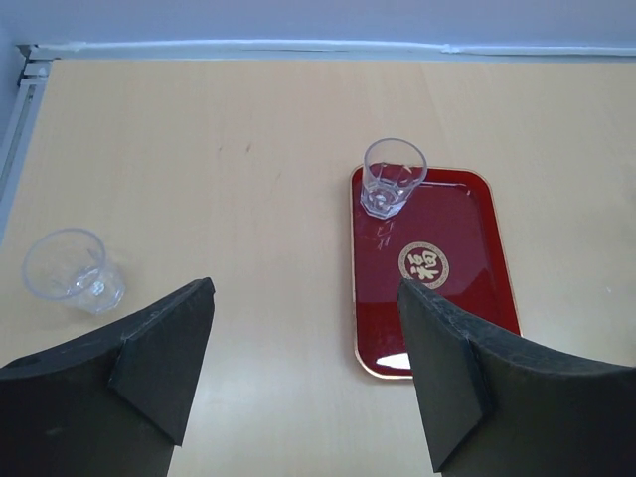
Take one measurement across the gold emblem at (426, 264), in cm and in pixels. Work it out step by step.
True size: about 5.6 cm
Edge pixels: (400, 253), (448, 274)
Size in the image = sqrt((448 - 400)^2 + (274 - 253)^2) = 52 px
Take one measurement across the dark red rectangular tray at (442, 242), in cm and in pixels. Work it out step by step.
True size: about 16.6 cm
Edge pixels: (353, 274), (506, 269)
Size in the image = sqrt((506 - 353)^2 + (274 - 269)^2) = 153 px
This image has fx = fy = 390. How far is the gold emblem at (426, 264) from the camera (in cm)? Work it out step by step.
Distance from the camera = focal length * true size / size in the image = 390 * 5.6 / 52 = 42.0 cm
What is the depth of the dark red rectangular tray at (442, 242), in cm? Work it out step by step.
Distance from the camera = focal length * true size / size in the image = 390 * 16.6 / 153 = 42.3 cm
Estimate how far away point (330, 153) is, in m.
0.475
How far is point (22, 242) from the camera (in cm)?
39.2
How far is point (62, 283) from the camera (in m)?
0.361
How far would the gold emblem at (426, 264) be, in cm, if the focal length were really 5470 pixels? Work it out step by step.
Distance from the camera = focal length * true size / size in the image = 5470 * 5.6 / 52 = 589.1 cm
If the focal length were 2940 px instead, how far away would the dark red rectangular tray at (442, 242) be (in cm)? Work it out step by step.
Distance from the camera = focal length * true size / size in the image = 2940 * 16.6 / 153 = 319.0 cm
